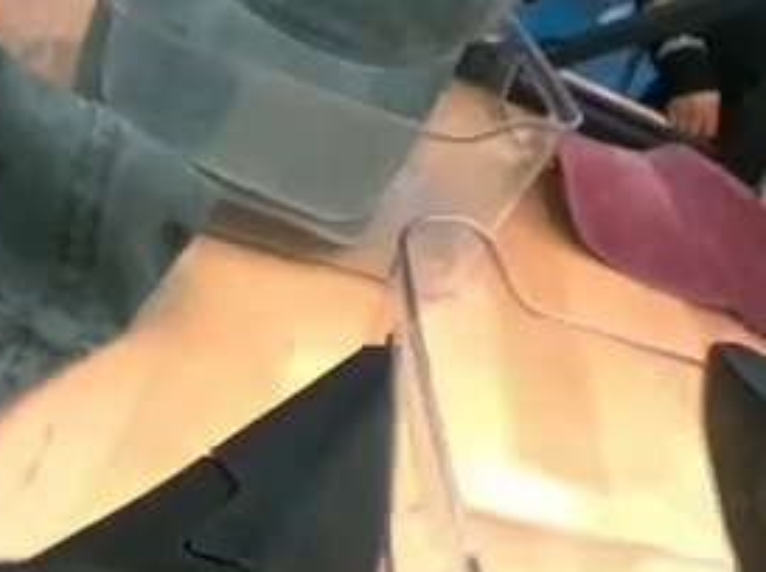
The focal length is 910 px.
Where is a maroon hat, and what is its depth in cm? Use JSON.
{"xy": [672, 222], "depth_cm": 57.5}
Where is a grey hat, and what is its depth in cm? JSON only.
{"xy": [304, 9], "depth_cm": 39.9}
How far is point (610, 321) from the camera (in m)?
0.51
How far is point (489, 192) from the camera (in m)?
0.43
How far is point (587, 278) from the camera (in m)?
0.54
